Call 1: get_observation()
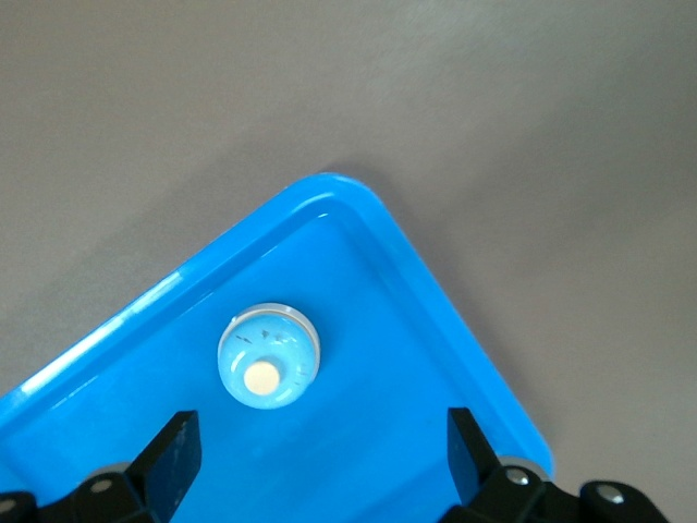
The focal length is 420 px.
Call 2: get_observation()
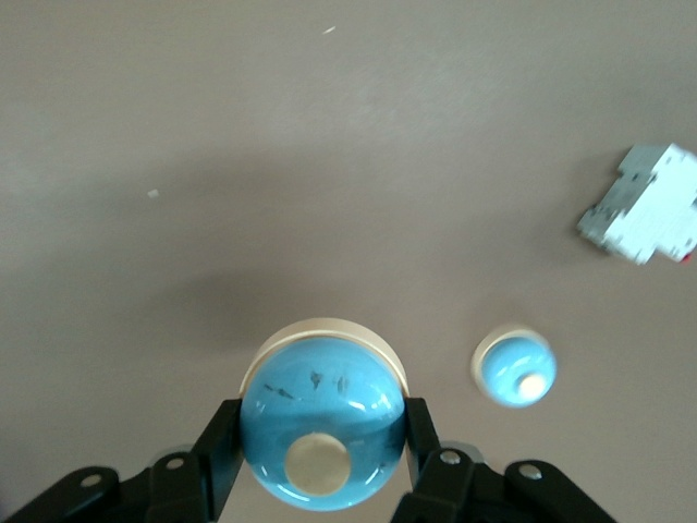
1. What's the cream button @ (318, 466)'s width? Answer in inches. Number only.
0.7
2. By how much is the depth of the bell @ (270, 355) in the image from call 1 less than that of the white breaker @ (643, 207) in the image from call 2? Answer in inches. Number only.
2.3
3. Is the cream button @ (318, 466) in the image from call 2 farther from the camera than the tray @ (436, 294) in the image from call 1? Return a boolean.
False
